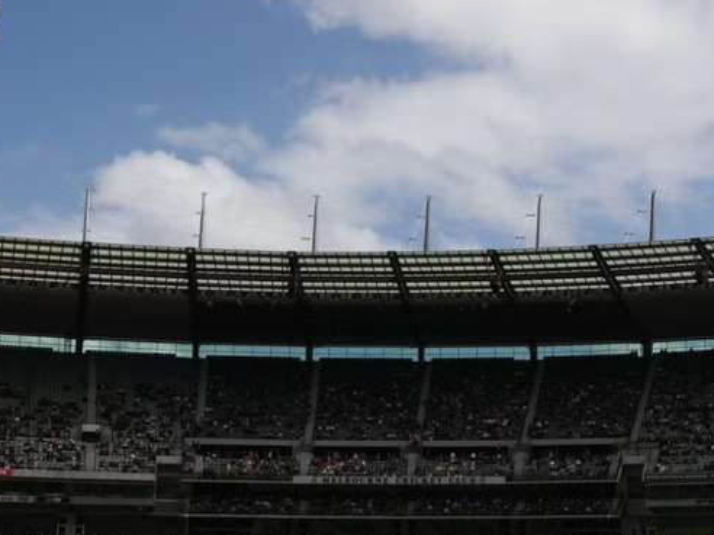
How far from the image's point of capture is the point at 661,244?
7540cm

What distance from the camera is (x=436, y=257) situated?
261 ft

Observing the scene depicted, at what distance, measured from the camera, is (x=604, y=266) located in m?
79.1

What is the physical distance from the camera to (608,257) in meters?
77.7

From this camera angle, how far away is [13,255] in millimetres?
80477
